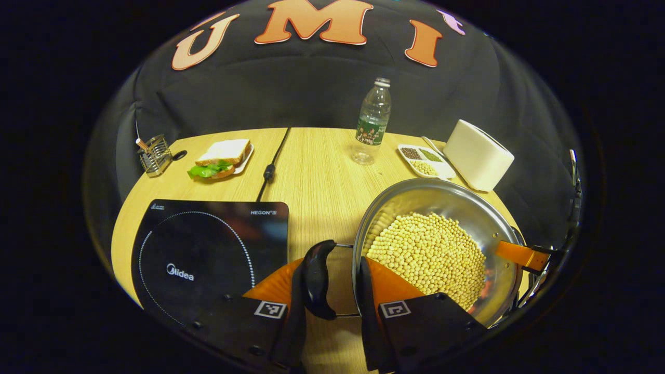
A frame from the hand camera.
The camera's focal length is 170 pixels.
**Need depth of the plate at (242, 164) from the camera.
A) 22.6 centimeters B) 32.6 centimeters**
B)

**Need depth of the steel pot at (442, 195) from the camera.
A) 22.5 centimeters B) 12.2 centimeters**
A)

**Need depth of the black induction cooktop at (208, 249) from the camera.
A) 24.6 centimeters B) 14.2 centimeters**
B)

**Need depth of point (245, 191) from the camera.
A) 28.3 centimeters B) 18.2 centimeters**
A)

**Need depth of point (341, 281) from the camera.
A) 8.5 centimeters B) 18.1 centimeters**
B)

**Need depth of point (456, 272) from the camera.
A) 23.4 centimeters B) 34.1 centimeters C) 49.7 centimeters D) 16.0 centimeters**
D)

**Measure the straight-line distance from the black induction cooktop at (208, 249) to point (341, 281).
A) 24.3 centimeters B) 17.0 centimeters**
B)

